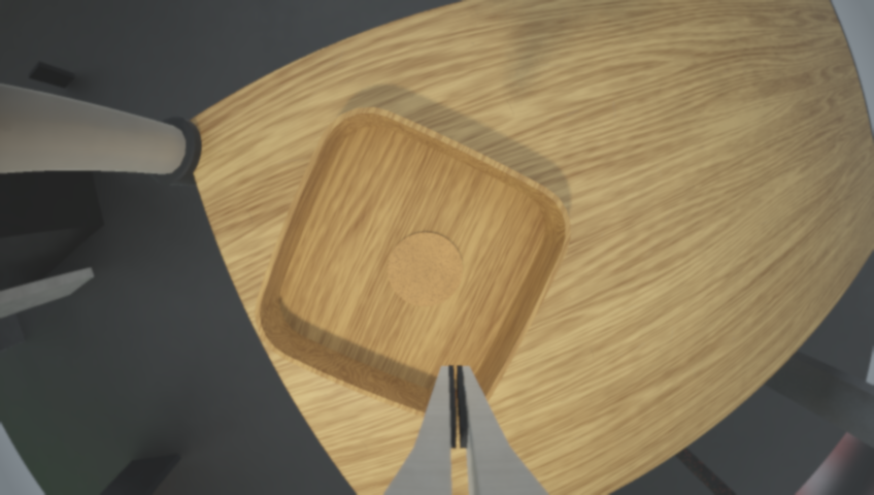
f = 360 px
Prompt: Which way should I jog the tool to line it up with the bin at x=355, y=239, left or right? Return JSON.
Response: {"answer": "left"}

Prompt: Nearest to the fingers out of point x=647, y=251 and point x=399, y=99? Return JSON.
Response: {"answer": "point x=399, y=99"}

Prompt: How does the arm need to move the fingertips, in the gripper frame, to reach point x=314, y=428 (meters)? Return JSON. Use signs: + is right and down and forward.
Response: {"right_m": -0.182, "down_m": 0.242, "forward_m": 0.267}

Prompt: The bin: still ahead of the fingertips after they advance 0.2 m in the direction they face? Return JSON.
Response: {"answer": true}

